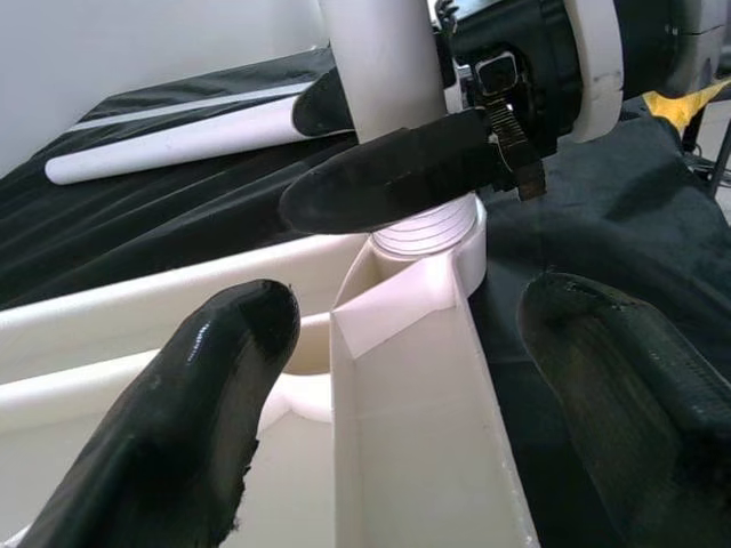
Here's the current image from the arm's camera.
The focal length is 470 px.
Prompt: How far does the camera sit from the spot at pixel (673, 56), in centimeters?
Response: By my estimate, the spot at pixel (673, 56) is 13.1 cm from the camera.

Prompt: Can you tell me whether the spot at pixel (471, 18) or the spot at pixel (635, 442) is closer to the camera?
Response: Of the spot at pixel (635, 442) and the spot at pixel (471, 18), the one nearer the lens is the spot at pixel (635, 442).

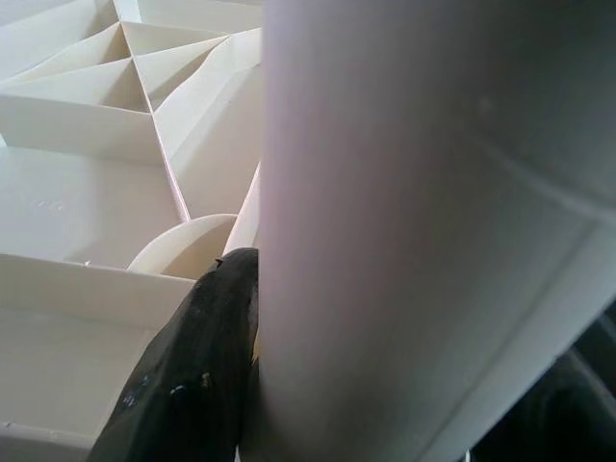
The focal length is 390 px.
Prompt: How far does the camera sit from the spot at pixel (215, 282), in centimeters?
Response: By my estimate, the spot at pixel (215, 282) is 7.2 cm from the camera.

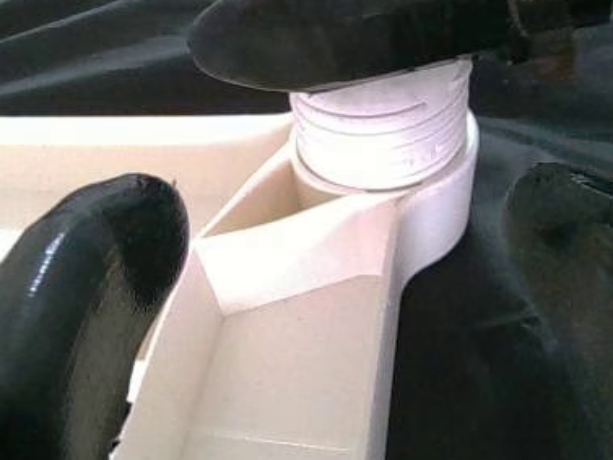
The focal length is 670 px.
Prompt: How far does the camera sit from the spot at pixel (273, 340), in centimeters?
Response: By my estimate, the spot at pixel (273, 340) is 21.0 cm from the camera.

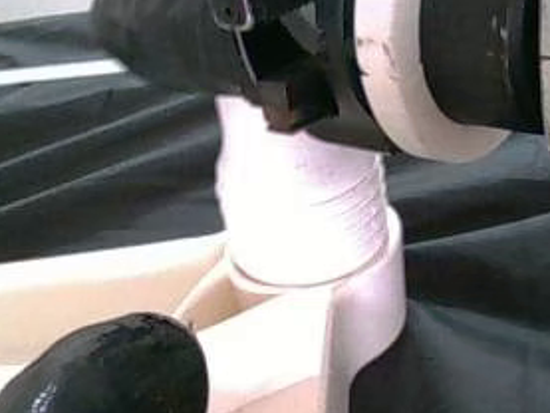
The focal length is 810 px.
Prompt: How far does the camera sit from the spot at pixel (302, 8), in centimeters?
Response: By my estimate, the spot at pixel (302, 8) is 16.8 cm from the camera.

